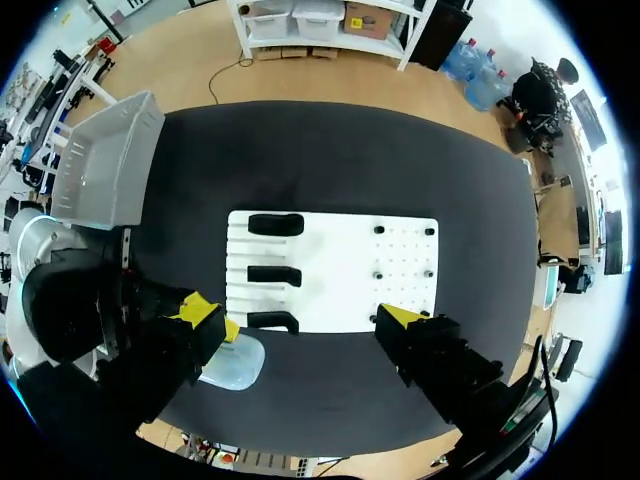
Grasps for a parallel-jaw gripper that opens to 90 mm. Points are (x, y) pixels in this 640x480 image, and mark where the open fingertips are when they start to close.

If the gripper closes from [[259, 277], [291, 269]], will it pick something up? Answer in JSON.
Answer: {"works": false, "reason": "too_narrow"}

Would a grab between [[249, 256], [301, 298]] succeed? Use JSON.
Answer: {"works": false, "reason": "slips"}

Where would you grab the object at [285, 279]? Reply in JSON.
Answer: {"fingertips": [[274, 290], [276, 257]]}

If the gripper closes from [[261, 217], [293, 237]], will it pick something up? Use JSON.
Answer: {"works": false, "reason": "too_narrow"}

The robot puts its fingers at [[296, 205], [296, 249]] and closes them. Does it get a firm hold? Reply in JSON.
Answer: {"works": true}

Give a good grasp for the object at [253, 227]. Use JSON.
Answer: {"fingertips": [[276, 246], [277, 208]]}

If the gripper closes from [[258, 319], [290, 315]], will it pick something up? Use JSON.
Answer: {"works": false, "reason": "too_narrow"}

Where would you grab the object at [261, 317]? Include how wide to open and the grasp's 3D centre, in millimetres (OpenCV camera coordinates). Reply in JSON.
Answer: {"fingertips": [[273, 302], [274, 332]], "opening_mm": 41, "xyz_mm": [-42, 106, 250]}

